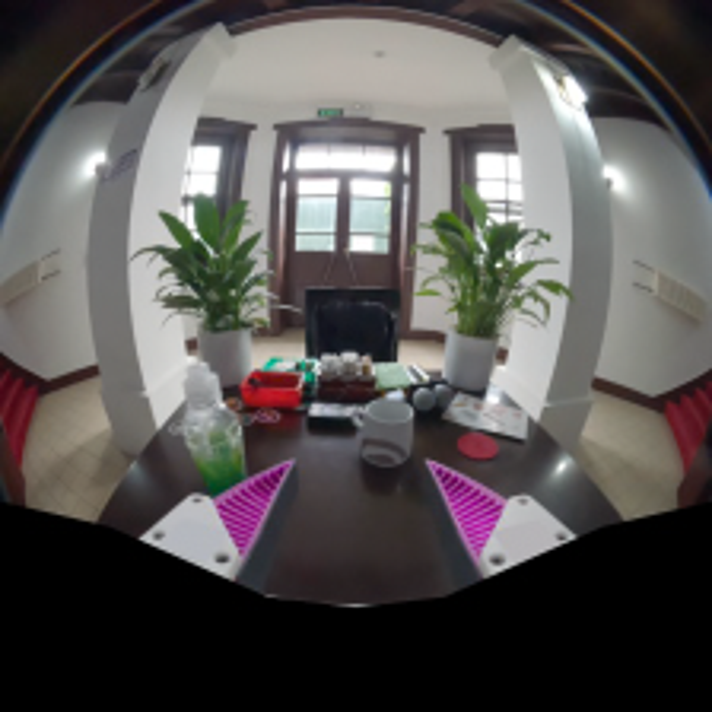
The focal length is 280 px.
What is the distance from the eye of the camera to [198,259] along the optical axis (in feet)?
1.97

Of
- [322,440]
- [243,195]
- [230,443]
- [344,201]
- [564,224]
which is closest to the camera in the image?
[230,443]

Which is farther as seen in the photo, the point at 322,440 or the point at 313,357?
the point at 313,357

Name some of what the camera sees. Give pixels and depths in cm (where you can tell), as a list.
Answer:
- dark table (335, 526): 33.2 cm
- dark chair (351, 325): 115.3 cm
- clear plastic bottle (211, 427)

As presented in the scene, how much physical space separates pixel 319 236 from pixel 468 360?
11.333 feet

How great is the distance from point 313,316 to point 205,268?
70.2cm

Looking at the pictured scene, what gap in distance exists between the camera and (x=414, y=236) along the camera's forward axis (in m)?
3.32

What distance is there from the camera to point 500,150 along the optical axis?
8.106 ft

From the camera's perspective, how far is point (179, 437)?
1.566ft

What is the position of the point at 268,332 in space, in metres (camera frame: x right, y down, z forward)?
(-1.229, -0.308, 3.691)

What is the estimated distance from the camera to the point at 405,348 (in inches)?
135.38

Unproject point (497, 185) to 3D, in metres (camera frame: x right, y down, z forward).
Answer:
(1.841, -2.221, 2.801)

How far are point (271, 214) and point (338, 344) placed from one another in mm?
2740

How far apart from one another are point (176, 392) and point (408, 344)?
2.84 m

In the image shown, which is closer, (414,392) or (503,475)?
(503,475)

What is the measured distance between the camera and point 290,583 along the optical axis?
234 millimetres

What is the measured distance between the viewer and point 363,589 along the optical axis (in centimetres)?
23.3

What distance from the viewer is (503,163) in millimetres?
2552
